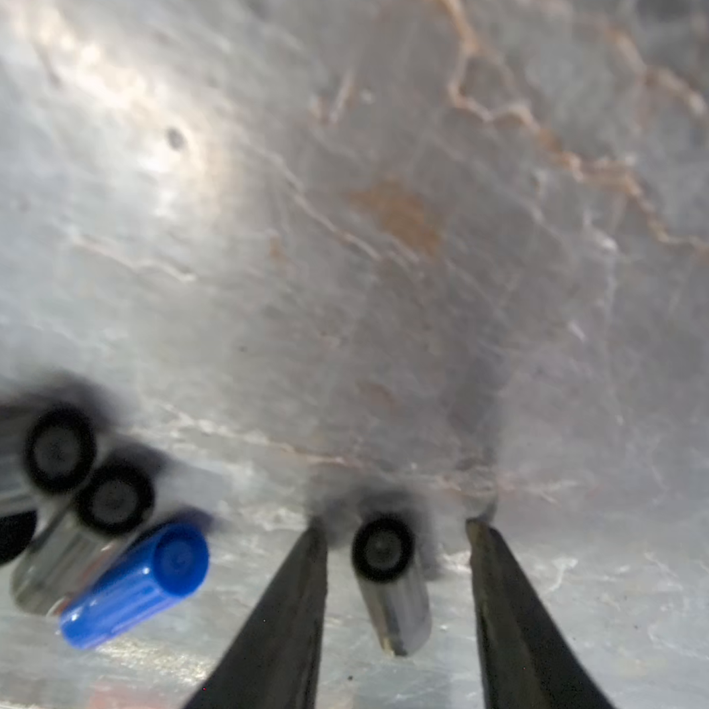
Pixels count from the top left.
1. Work out how far the short black cylindrical plastic cap @ 389,572 is from the camera's viewpoint.
8.9 cm
2. How much left-right adjustment before the fingers are lined up with the short black cylindrical plastic cap @ 389,572?
0.1 cm left
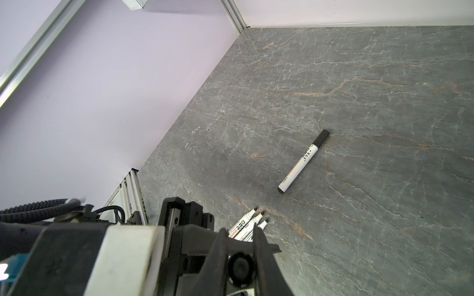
3. Work out how far the capped pen is from the camera's viewpoint.
30.2 cm
4. How much left-right adjustment before the fingers are lined up with the capped pen?
11.9 cm right
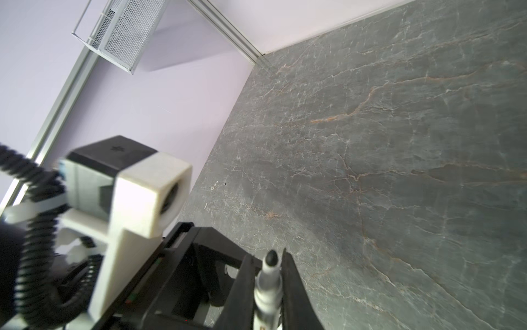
5. Work out how far the white pen @ 266,286 is from the camera's viewpoint.
7.5 cm
6. How much left-right adjustment before the fingers are lined up with the white pen @ 266,286?
0.1 cm right
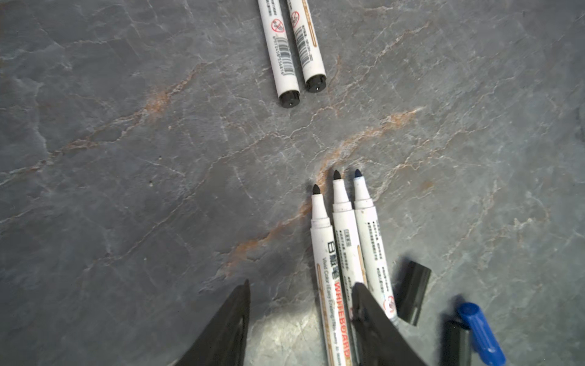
7. Work out how far the uncapped pens @ 343,228 is from the camera's viewpoint.
12.5 cm
8. How much left-right adjustment before the fingers are lined up with the uncapped pens @ 343,228?
3.0 cm right
